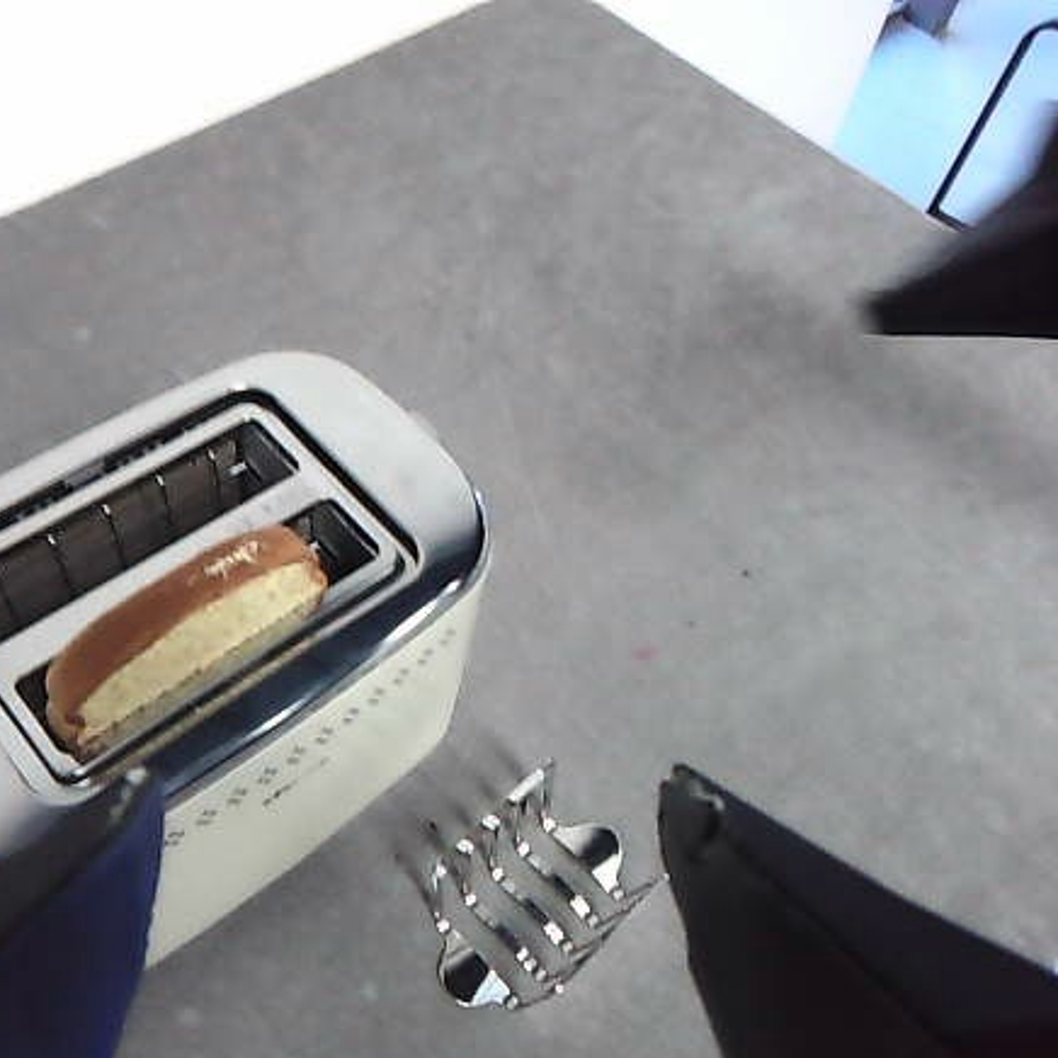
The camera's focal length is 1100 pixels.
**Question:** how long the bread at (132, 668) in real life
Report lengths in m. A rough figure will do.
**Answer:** Maybe 0.10 meters.

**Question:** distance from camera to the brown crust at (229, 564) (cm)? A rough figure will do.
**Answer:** 37 centimeters.

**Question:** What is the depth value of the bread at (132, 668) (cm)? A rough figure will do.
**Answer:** Estimated at 36 centimeters.

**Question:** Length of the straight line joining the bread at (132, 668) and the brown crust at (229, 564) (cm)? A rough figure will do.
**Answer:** roughly 5 centimeters

